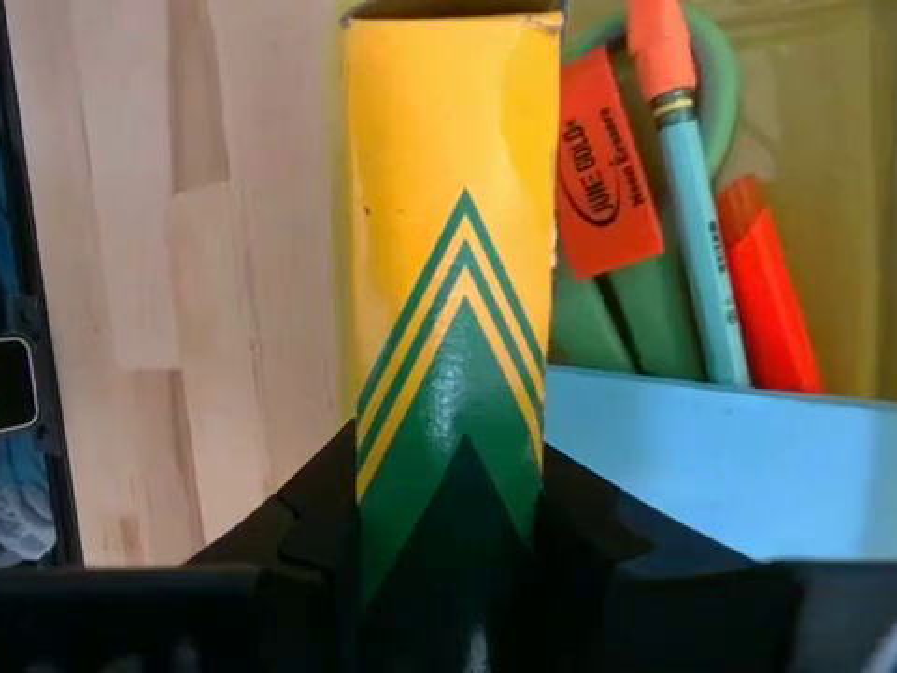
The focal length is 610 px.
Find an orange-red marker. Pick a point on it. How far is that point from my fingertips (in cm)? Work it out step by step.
Where the fingertips would meet: at (436, 441), depth ≈ 10.9 cm
Orange-red marker: at (768, 281), depth ≈ 12.5 cm
Forward = object depth − fingertip depth = 12.5 − 10.9 = 1.6 cm
Right of the fingertips ≈ 7.1 cm
Down from the fingertips ≈ -3.0 cm
Total distance = √(forward² + right² + down²) = √(1.6² + 7.1² + (-3.0)²) = 7.9 cm
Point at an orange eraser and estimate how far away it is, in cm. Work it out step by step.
Location: (595, 187)
Edges: (566, 65), (620, 265)
Span in the image = √((620 − 566)² + (265 − 65)²) = 207 px
Physical span ≈ 4.7 cm
Distance from the camera = focal length × physical span ÷ span in the image = 610 × 4.7 ÷ 207 = 13.9 cm
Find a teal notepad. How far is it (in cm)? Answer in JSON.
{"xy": [740, 449], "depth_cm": 12.9}
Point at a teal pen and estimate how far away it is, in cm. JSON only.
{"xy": [684, 171], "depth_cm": 12.5}
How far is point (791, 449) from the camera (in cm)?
12.5
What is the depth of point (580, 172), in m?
0.134
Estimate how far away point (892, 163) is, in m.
0.120
